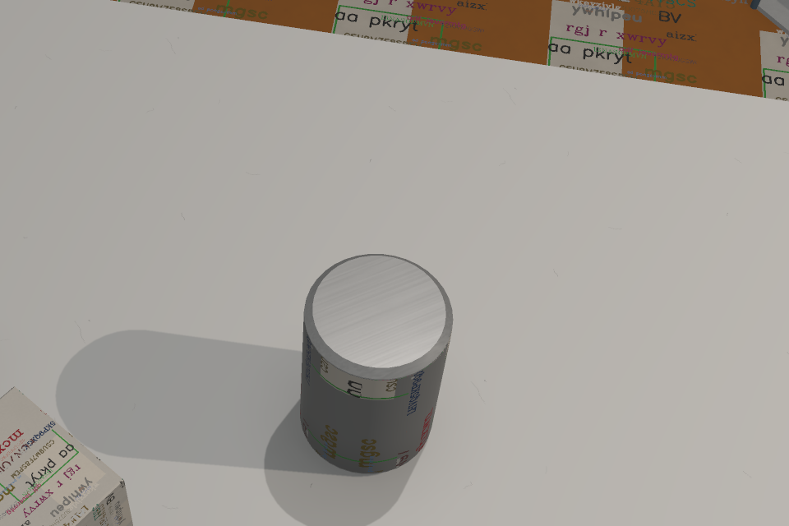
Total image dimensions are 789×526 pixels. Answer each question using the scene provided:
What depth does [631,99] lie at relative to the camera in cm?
89.8

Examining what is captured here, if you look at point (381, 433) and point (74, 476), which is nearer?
point (74, 476)

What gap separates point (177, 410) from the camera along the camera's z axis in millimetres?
736

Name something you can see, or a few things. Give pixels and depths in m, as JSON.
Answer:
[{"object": "can", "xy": [372, 362], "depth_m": 0.635}]

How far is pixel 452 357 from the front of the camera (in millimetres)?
770

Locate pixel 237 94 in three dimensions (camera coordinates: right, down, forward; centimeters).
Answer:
(-10.3, -11.1, 87.3)

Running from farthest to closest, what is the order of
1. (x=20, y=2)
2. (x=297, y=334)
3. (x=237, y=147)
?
(x=20, y=2), (x=237, y=147), (x=297, y=334)

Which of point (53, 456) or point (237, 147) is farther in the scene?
point (237, 147)

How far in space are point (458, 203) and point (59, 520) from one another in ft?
1.291

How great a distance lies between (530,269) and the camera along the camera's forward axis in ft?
2.658

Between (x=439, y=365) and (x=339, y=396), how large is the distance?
0.052 metres

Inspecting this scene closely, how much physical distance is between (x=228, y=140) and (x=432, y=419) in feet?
0.801

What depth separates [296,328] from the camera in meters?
0.773

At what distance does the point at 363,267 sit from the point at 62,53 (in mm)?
330

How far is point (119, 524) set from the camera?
0.542 metres

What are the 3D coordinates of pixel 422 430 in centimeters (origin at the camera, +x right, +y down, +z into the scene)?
(1.5, 8.9, 70.6)

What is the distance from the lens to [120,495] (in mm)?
525

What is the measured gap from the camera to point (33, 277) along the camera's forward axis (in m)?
0.779
